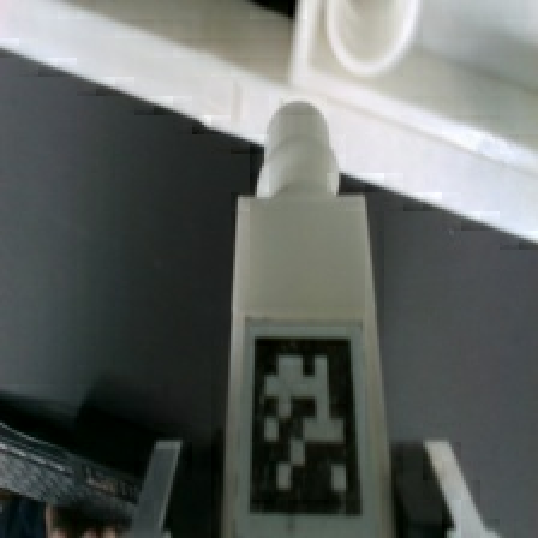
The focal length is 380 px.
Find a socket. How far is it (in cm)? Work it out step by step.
Position in the image: (361, 30)
Edge pixels: (327, 38), (409, 38)
Size in the image = 409 - 327 = 82 px
Physical size ≈ 3.1 cm
Distance from the camera = focal length * physical size / size in the image = 380 * 3.1 / 82 = 14.4 cm
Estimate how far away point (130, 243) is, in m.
0.265
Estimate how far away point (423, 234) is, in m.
0.226
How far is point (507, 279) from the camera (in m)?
0.234
